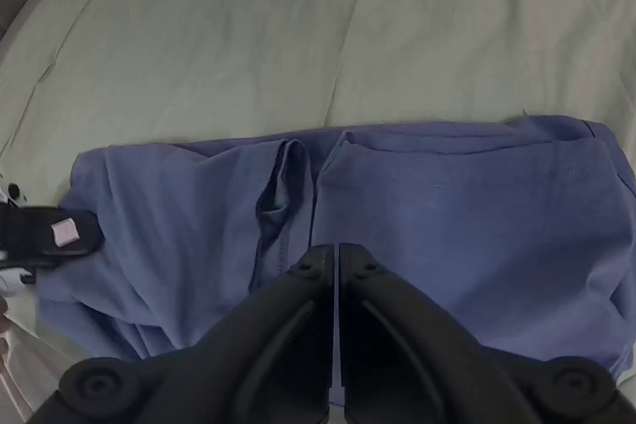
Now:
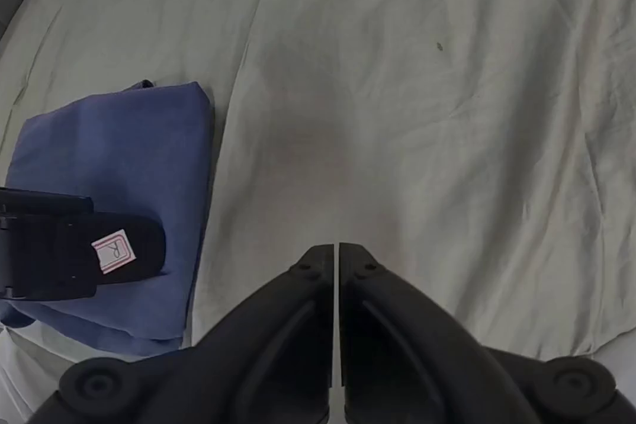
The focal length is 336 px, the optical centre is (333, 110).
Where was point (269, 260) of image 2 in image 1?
hidden
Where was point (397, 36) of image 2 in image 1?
[487, 96]
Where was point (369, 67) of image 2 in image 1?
[462, 123]
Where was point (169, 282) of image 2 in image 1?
hidden
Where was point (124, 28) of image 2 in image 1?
[181, 29]
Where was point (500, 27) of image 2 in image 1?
[576, 102]
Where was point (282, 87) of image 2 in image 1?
[374, 130]
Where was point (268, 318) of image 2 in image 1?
on the gripper
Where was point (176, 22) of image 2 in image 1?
[247, 35]
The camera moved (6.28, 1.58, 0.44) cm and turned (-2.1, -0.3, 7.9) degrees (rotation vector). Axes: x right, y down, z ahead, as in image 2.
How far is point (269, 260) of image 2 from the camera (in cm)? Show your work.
Same point in image 1: hidden, so can't triangulate
Estimated depth: about 17.2 cm
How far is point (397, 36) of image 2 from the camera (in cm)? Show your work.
Same point in image 1: (487, 96)
Lens distortion: too large to triangulate
Estimated depth: about 20.9 cm
